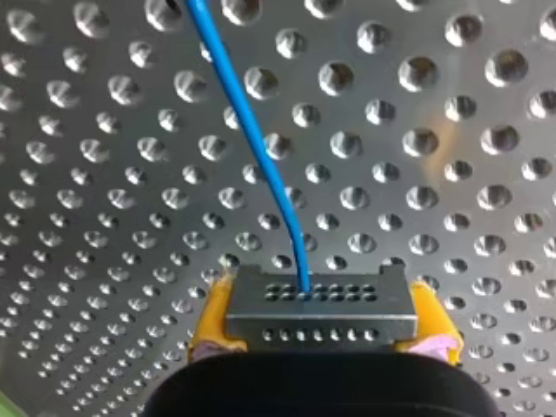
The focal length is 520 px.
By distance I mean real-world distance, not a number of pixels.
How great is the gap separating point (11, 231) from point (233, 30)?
13.4 centimetres

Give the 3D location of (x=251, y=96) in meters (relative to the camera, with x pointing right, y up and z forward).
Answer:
(-0.007, 0.030, 0.143)

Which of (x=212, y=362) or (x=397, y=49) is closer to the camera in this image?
(x=212, y=362)

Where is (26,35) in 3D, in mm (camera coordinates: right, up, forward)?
(-67, 46, 147)

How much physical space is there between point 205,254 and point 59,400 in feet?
0.645

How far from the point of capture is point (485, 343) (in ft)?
0.646

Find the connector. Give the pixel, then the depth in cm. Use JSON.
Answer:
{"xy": [320, 304], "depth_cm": 11.4}

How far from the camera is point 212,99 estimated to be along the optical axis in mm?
148

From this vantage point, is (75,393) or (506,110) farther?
(75,393)

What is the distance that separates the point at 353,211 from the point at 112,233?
0.093 m

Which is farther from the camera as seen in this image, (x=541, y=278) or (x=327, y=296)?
(x=541, y=278)

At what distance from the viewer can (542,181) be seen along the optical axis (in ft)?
0.463

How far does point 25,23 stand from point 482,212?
13.7 cm

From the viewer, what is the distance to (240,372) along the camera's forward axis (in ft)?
0.270

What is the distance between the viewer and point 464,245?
0.164 metres

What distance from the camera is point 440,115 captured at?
135 mm

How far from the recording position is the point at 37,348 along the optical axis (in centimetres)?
28.4

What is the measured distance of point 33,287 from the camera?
0.239 meters
